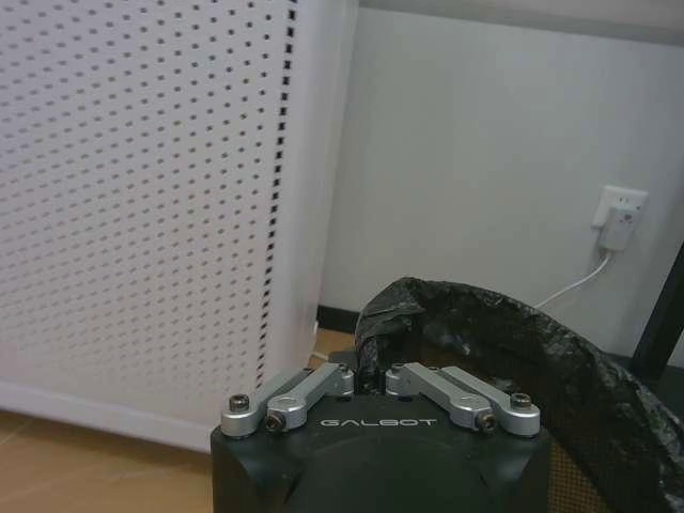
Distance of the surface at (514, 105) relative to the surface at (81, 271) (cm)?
77.8 centimeters
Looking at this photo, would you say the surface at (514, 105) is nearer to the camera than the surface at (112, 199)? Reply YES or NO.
NO
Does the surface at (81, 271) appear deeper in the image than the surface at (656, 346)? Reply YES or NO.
NO
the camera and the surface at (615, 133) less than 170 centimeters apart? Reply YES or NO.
YES
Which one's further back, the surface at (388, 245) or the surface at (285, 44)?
the surface at (388, 245)
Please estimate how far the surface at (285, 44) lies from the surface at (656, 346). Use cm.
85.9 centimeters
